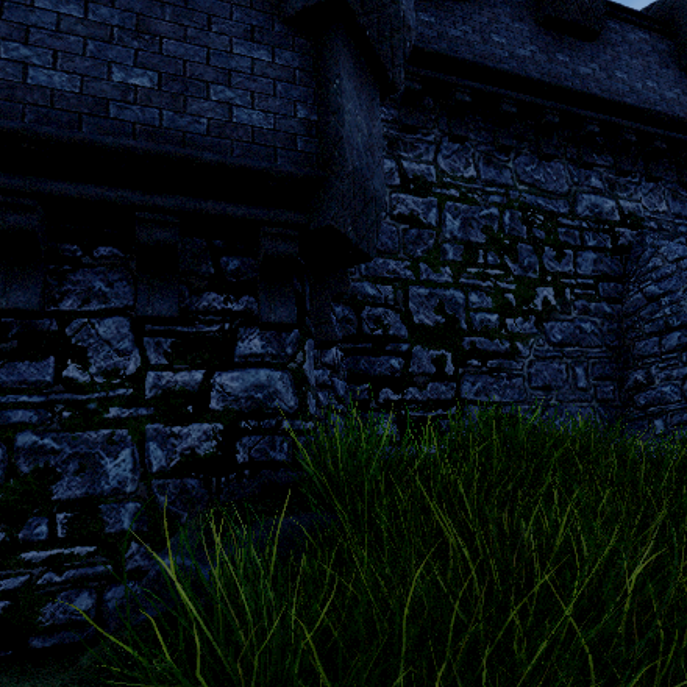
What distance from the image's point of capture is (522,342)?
8903 mm

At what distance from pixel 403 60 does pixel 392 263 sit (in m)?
3.26

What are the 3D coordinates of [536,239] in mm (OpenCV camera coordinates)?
(3723, -1962, 9590)

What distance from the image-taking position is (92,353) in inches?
167

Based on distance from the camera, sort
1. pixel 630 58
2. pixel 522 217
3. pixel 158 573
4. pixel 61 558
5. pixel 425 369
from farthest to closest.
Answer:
pixel 630 58, pixel 522 217, pixel 425 369, pixel 61 558, pixel 158 573

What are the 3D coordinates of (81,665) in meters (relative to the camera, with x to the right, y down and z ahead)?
(-1.45, 1.80, 2.73)

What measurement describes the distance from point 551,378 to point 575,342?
37.5 inches

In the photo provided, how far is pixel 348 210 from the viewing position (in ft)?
15.6

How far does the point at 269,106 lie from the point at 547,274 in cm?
660

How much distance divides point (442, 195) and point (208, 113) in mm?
5531

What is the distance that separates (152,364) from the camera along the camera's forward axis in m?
4.34

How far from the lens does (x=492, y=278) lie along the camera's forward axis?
9.06 meters

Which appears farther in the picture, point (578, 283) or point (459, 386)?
point (578, 283)

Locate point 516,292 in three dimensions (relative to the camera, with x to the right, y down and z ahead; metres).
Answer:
(3.20, -0.91, 9.14)

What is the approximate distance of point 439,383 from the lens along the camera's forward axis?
8210 millimetres

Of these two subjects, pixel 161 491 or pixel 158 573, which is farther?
pixel 161 491

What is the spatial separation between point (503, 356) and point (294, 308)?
5.24 meters

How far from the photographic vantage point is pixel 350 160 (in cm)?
469

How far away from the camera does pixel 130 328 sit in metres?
4.37

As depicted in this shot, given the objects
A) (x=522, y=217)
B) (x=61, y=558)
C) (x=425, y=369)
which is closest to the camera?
(x=61, y=558)

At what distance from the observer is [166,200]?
4.31 metres

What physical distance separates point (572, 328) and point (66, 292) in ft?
27.3

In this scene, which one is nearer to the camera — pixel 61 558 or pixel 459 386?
pixel 61 558
